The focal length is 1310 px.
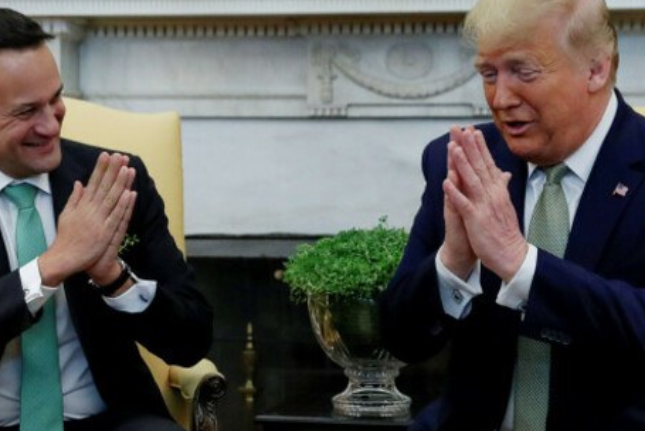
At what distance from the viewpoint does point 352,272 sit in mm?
2998

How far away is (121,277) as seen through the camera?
2.48 metres

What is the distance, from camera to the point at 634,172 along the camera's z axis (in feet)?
7.31

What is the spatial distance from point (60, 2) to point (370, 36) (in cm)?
105

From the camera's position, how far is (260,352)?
4.41 meters

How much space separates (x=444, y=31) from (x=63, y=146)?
1.95 metres

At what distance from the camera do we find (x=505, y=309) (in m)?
2.29

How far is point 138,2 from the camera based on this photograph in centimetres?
433

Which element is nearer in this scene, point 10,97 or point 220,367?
point 10,97

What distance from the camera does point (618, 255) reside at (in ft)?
7.27

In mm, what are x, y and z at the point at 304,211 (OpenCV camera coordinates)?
(-63, -12, 4481)

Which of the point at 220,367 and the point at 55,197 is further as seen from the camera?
the point at 220,367

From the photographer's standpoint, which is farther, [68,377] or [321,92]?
[321,92]

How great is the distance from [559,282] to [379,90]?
94.3 inches

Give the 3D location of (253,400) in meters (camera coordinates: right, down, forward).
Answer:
(-0.23, 0.62, 4.39)

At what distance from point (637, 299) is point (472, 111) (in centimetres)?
233

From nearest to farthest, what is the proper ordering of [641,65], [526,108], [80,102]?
[526,108], [80,102], [641,65]

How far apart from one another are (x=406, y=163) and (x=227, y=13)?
78cm

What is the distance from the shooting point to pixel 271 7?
13.9 ft

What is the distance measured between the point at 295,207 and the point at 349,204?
0.19 m

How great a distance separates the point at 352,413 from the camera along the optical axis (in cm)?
304

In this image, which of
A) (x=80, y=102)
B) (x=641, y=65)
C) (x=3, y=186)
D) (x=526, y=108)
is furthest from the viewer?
(x=641, y=65)

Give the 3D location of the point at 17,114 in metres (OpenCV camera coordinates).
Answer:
(-0.59, -0.20, 2.54)
